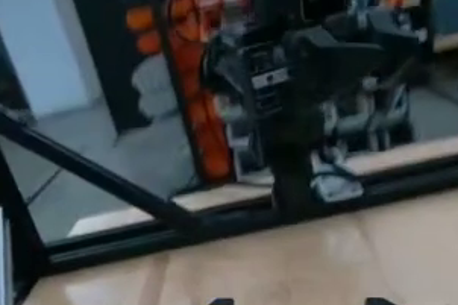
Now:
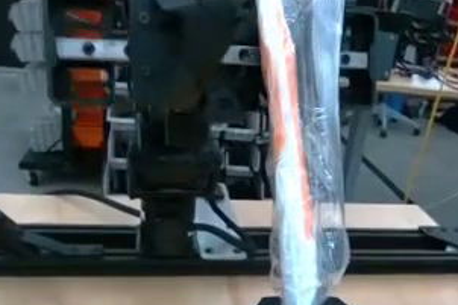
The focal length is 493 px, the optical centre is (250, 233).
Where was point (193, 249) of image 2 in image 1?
[317, 196]
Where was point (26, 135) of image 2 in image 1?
[167, 178]
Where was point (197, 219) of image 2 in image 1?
[316, 171]
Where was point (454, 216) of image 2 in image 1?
out of view
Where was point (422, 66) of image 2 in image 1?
out of view
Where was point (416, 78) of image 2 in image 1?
out of view
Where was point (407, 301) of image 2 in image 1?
out of view
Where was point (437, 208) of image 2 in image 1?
out of view
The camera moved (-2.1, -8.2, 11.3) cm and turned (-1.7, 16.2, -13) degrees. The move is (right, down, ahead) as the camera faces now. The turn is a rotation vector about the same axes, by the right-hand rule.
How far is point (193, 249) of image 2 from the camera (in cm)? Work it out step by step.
Match in image 1: (317, 196)
Lens distortion: small
Corrected for the turn = (317, 196) rotated by (1.7, -16.2, 13) degrees = (186, 182)
Shift in y = 182 − 249 = -67 px
Pixels from centre = 182 − 233 = -51 px
Depth = (focal length × move down − pixels from centre × move ahead) ÷ shift = (493 × (-8.2) − (-51) × 11.3) ÷ (-67) = (-4042.6 − (-576.3)) ÷ (-67) = -3466.3 ÷ (-67) = 51.7 cm
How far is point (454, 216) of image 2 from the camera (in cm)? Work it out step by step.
Match in image 1: out of view, so can't triangulate
Estimated depth ≈ 279.6 cm
